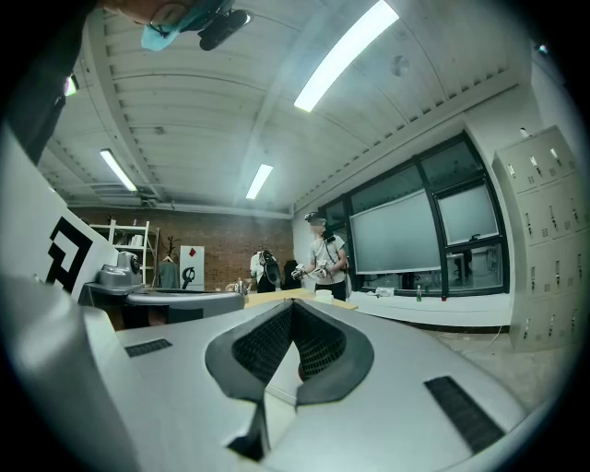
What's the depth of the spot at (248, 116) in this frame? Roughly 137.3 cm.
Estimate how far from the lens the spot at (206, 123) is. 133.6 cm from the camera.
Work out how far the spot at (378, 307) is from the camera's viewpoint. Close to 189.5 cm.
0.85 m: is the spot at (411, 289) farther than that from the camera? Yep.
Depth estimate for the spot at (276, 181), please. Close to 295.8 cm.
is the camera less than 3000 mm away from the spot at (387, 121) Yep.
